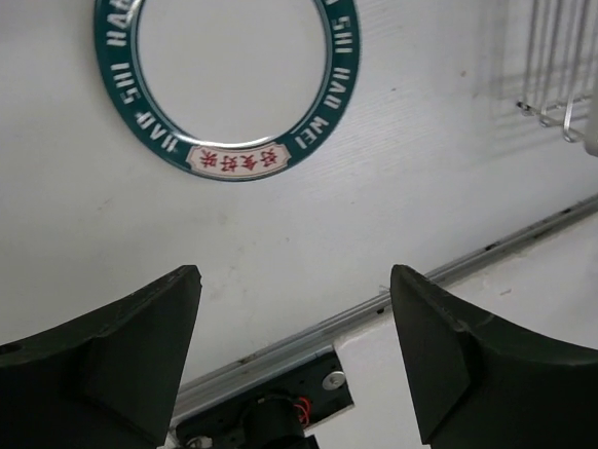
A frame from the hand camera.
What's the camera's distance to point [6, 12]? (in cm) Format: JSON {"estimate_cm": 24.4}
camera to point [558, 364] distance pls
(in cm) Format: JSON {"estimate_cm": 5.0}
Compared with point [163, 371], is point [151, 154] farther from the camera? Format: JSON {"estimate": true}
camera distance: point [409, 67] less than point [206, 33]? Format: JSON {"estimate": false}
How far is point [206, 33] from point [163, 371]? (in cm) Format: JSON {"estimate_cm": 23.9}
